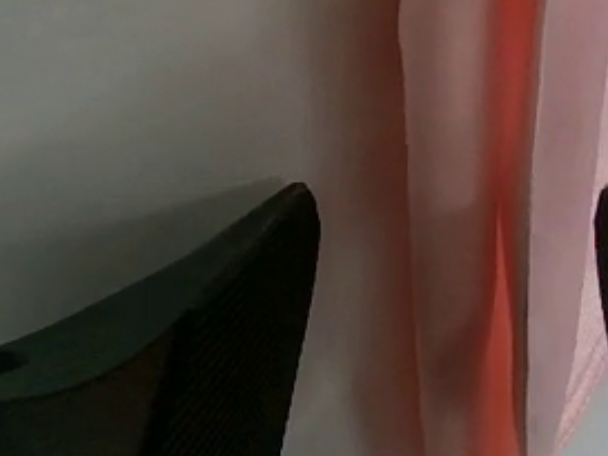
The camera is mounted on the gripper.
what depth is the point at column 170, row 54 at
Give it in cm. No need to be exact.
14
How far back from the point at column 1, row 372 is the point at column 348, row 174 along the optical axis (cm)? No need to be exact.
8
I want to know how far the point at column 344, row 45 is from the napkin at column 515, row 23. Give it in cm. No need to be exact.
3
